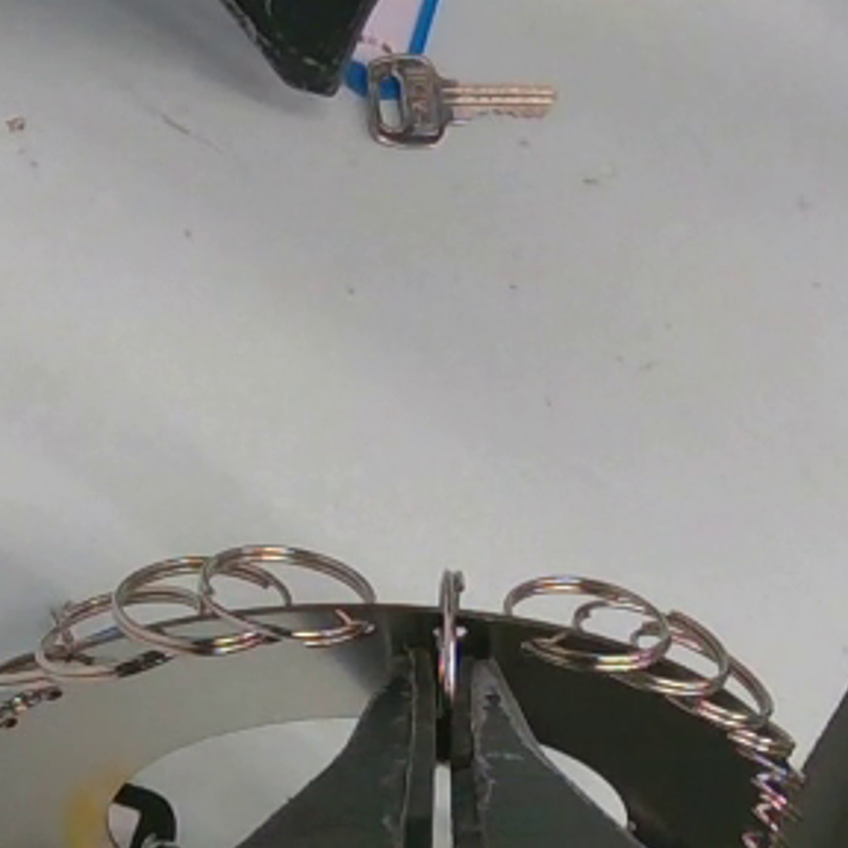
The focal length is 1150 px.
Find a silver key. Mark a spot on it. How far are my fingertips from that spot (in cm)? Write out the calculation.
Where the fingertips would meet: at (446, 693), depth: about 14.9 cm
Silver key: at (413, 119), depth: about 29.8 cm
Ahead = object depth - fingertip depth = 29.8 - 14.9 = 14.9 cm
Right of the fingertips: about -1.0 cm
Down from the fingertips: about -13.1 cm
Distance = sqrt(ahead^2 + right^2 + down^2) = sqrt(14.9^2 + (-1.0)^2 + (-13.1)^2) = 19.9 cm
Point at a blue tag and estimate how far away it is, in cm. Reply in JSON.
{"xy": [401, 19], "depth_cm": 30.4}
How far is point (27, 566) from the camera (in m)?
0.25
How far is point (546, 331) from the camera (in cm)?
29.7
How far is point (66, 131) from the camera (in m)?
0.27
